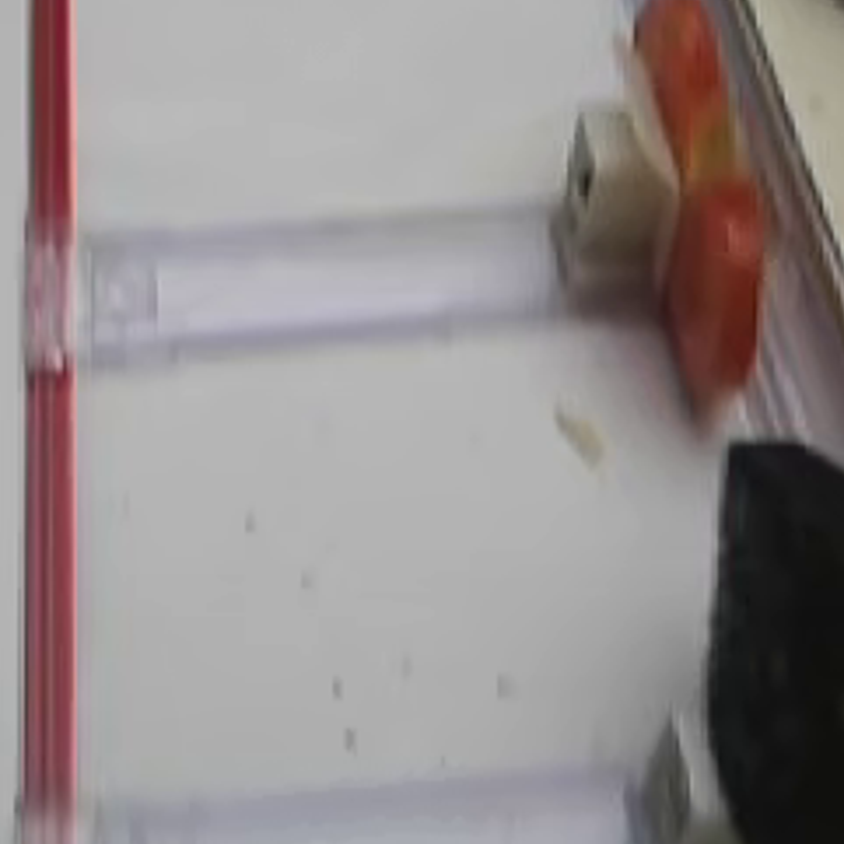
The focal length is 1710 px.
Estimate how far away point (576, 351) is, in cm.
40.6
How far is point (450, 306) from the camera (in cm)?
41.5
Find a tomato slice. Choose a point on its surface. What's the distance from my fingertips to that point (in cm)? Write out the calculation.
Where the fingertips would meet: pixel (264, 567), depth ≈ 12.1 cm
Tomato slice: pixel (716, 271), depth ≈ 36.0 cm
Forward = object depth - fingertip depth = 36.0 - 12.1 = 23.9 cm
Right of the fingertips ≈ 9.7 cm
Down from the fingertips ≈ -0.7 cm
Total distance = √(forward² + right² + down²) = √(23.9² + 9.7² + (-0.7)²) = 25.8 cm
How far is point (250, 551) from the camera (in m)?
0.38
